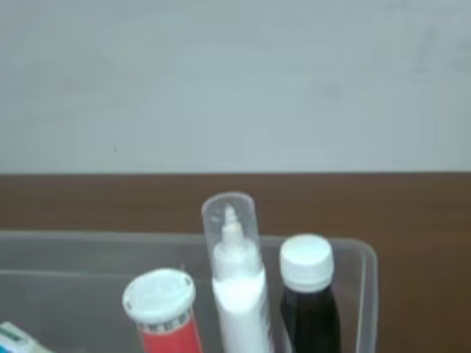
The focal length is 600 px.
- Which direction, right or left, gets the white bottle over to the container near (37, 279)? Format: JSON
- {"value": "left"}
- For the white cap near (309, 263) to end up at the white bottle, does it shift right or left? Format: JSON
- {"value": "left"}
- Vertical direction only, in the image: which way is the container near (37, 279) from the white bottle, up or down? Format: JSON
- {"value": "down"}
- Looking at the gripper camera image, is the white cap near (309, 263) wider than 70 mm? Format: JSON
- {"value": false}
